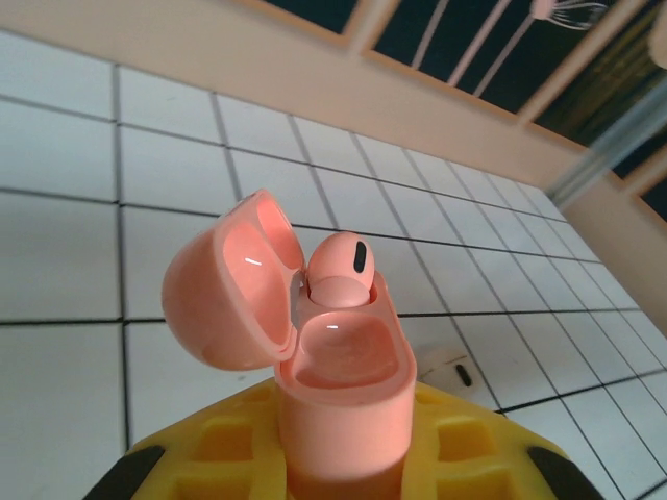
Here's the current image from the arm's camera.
- Report the depth value at the open pink charging case at 344,365. Measure in cm. Digits only.
= 6.6
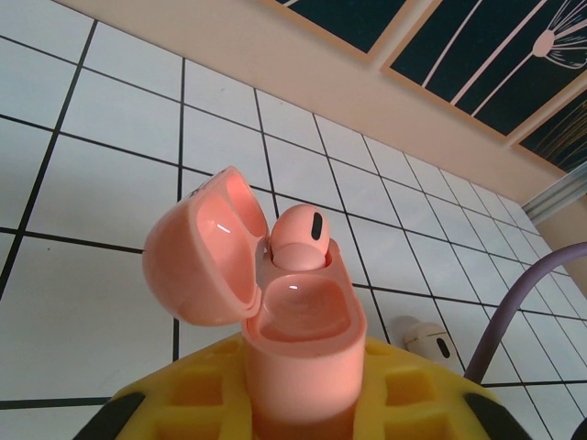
- Report the depth value at the point at 301,346. Measure in cm. Digits only.
= 5.8
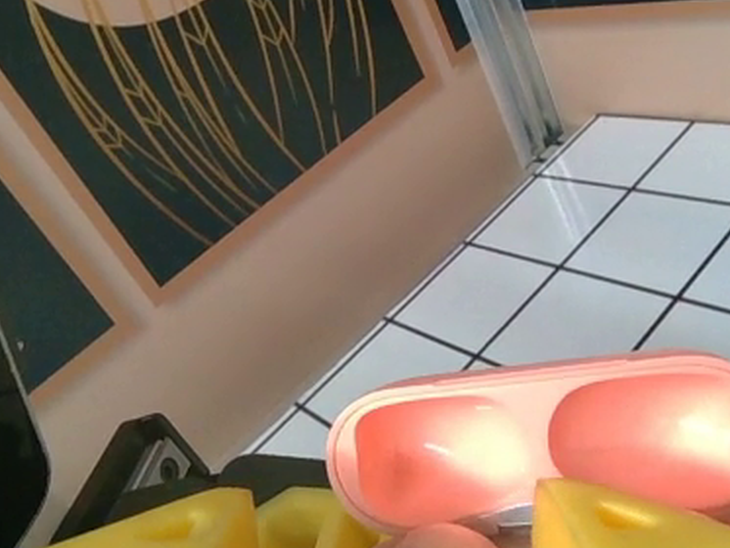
- Report the depth value at the open lid at 562,439. Measure in cm. Digits only.
= 10.2
